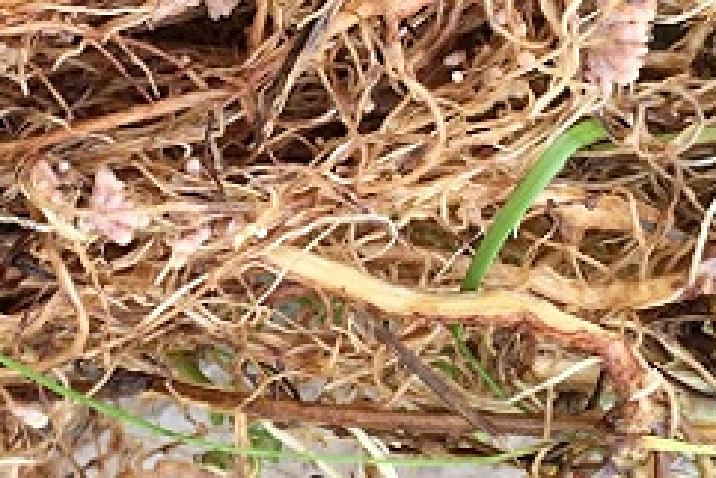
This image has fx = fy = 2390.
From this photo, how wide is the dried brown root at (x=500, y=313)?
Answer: around 5 millimetres
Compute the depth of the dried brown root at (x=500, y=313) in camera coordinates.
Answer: around 324 millimetres
